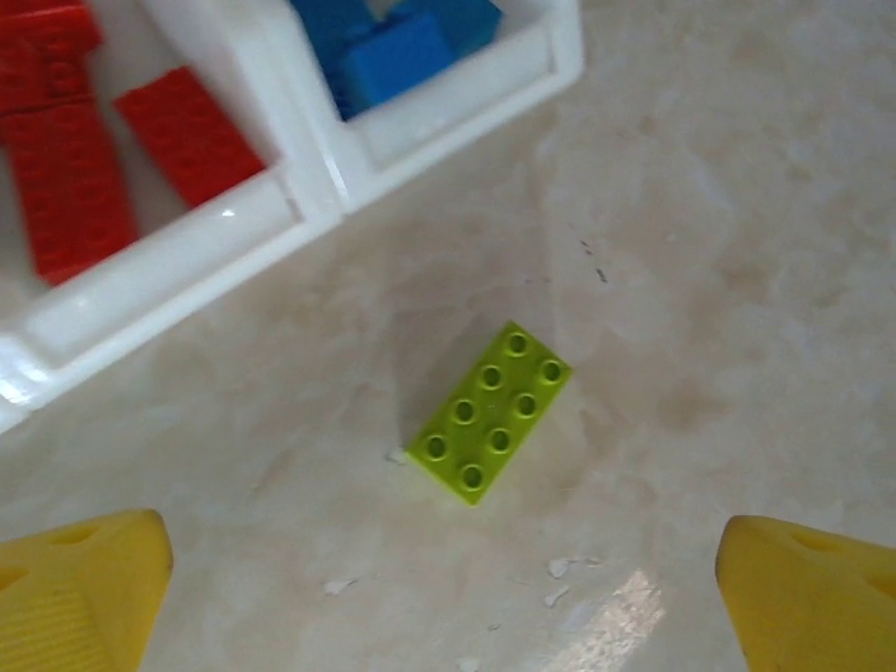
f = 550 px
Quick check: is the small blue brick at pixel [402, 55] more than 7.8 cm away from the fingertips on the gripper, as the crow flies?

Yes.

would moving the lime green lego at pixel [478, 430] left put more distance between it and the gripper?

No.

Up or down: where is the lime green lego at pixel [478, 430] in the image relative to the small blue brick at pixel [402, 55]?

Down.

